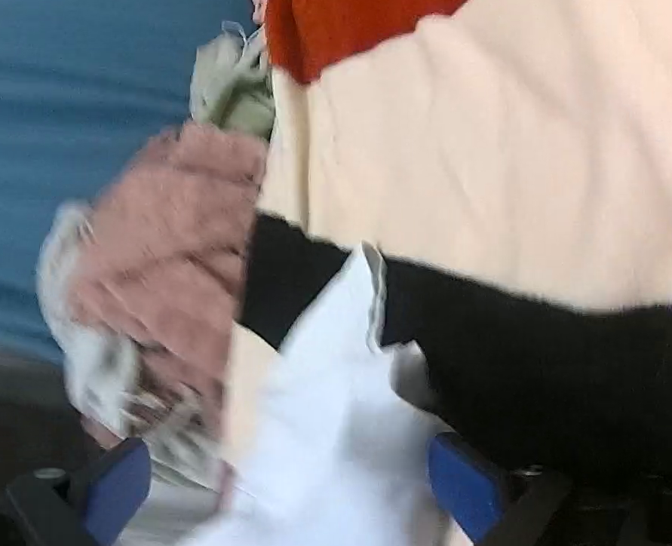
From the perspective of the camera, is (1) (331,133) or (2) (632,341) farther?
(1) (331,133)

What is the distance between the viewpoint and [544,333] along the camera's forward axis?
5.79 inches

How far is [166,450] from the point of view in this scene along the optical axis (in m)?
1.08

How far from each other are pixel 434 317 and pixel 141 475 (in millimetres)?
116

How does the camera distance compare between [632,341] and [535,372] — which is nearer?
[632,341]

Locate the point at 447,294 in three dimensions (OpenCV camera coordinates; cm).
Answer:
(4.0, 0.7, 19.7)

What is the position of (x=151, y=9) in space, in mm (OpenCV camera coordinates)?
(-527, -793, 1473)

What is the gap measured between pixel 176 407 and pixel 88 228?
16.22 inches

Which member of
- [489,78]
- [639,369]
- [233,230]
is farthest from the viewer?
[233,230]

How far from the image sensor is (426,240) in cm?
23.1

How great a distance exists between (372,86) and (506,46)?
0.394ft

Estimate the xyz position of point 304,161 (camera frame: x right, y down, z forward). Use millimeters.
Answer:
(-21, -77, 379)

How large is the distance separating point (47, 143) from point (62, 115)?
0.09m

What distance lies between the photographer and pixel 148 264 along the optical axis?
0.94 metres

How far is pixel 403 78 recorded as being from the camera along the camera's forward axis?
264mm

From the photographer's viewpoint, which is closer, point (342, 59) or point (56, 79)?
point (342, 59)

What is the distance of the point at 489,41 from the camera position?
19.4cm

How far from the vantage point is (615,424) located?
0.12 metres

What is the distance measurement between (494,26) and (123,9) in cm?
159.0

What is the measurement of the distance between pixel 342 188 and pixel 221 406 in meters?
0.81

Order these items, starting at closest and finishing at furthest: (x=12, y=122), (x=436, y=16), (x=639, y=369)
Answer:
1. (x=639, y=369)
2. (x=436, y=16)
3. (x=12, y=122)

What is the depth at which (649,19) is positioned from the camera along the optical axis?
0.353 ft

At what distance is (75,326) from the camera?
3.393ft
